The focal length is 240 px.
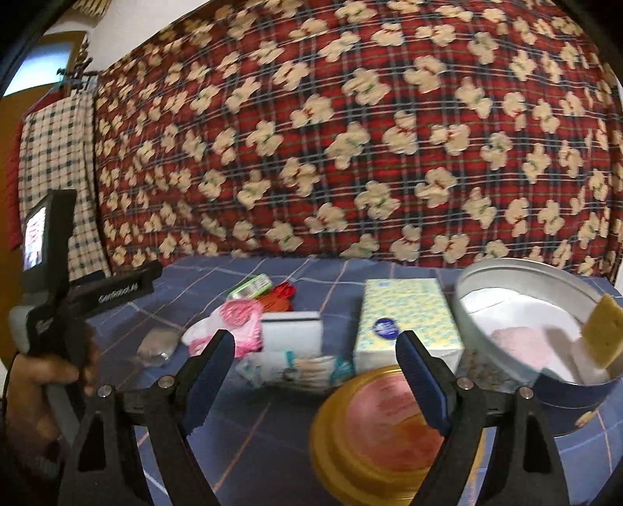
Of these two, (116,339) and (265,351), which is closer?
(265,351)

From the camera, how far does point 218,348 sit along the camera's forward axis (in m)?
0.095

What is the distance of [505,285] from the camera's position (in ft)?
0.952

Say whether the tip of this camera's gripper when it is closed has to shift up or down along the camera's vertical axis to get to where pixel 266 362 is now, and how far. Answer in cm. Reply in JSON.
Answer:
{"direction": "down", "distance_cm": 4.6}

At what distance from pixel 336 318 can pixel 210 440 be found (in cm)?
21.5

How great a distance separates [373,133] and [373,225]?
0.548ft

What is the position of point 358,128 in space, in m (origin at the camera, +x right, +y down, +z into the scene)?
(0.075, -0.235, 0.349)

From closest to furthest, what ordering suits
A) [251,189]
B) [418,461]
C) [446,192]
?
[418,461], [446,192], [251,189]

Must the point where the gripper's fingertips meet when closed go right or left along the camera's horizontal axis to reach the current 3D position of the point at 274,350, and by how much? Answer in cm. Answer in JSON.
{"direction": "left", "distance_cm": 3.8}

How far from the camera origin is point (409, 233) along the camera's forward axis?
0.418m

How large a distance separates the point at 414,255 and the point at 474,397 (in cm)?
41.2

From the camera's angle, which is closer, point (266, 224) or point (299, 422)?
point (299, 422)

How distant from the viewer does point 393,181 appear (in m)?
0.380

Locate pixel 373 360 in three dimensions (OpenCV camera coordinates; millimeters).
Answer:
(48, 76, 183)

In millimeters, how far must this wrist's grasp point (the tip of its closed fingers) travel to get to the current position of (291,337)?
93

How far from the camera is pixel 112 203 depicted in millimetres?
634

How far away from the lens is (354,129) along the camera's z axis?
0.352 metres

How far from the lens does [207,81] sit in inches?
15.08

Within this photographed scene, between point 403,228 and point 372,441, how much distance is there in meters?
0.378

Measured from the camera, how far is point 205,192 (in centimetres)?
48.9

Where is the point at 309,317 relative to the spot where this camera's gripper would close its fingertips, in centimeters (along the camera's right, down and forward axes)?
(-0.5, 1.1, 9.9)

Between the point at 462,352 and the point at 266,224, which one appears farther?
the point at 266,224

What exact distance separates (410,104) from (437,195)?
6.63 inches

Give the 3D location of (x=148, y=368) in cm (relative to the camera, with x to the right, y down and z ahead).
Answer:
(-20.5, 12.4, 22.4)

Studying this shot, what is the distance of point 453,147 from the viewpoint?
1.052 feet

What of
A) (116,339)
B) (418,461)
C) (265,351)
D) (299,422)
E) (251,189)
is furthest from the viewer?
(251,189)

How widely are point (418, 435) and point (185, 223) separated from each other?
0.671 meters
